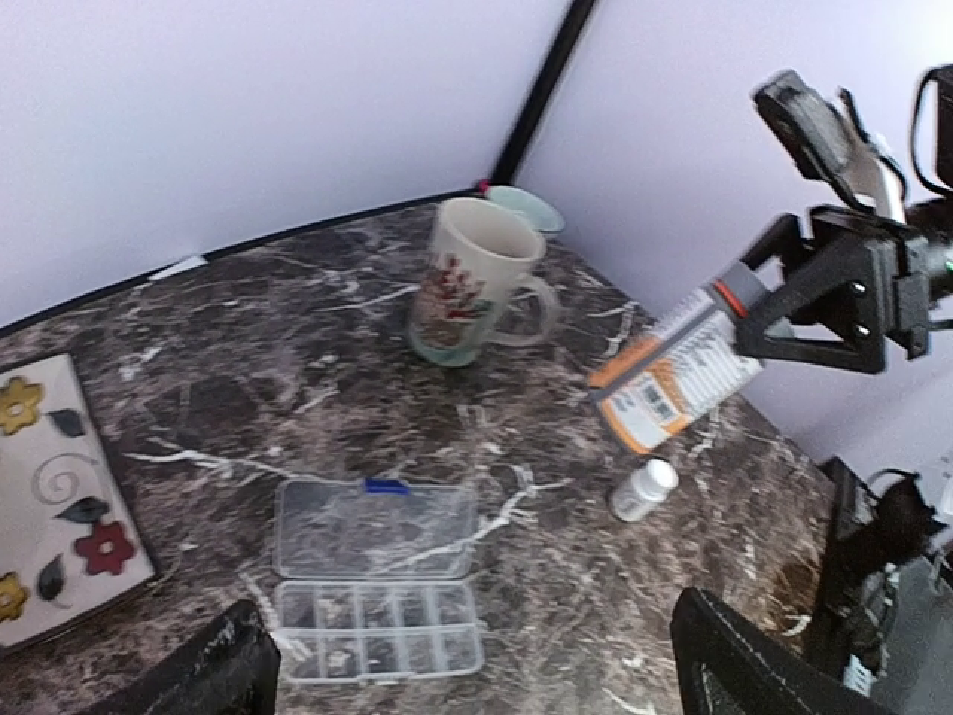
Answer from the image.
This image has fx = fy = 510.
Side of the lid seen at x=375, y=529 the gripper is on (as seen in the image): right
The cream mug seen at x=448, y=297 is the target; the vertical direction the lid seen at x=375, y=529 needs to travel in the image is up.
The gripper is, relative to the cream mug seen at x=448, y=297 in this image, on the right.
